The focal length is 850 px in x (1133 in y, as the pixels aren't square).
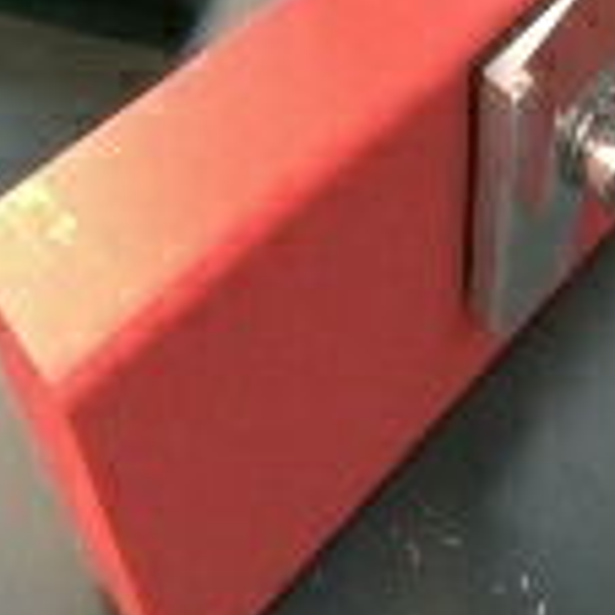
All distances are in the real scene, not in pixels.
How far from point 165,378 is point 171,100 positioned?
3.0cm

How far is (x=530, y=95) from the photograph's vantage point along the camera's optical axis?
0.12 meters

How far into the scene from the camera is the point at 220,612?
0.457ft

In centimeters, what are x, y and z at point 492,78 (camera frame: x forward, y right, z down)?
(12.2, 2.7, -2.5)

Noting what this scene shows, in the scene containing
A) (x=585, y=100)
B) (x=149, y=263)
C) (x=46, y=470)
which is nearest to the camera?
(x=149, y=263)

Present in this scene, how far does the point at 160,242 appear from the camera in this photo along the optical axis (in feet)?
0.35

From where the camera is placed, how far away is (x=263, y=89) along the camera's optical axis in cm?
12.0

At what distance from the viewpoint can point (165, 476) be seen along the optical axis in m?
0.12

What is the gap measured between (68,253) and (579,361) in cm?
10.0

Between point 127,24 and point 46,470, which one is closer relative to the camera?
point 46,470

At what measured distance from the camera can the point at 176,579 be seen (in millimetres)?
129

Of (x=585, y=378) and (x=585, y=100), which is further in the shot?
(x=585, y=378)

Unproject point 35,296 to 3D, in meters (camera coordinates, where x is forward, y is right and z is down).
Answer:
(0.104, -0.032, -0.001)

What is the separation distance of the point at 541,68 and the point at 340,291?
38mm

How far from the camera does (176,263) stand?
0.10m

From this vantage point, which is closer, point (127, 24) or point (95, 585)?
point (95, 585)

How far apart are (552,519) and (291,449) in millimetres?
49

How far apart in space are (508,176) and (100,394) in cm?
6.5

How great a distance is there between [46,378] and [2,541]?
63mm

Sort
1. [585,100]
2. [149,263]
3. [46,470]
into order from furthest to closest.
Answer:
[46,470] → [585,100] → [149,263]

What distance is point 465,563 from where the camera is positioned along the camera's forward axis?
0.14 metres

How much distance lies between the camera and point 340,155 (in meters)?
0.11

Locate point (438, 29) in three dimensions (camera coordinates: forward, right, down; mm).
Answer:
(123, 19, -30)
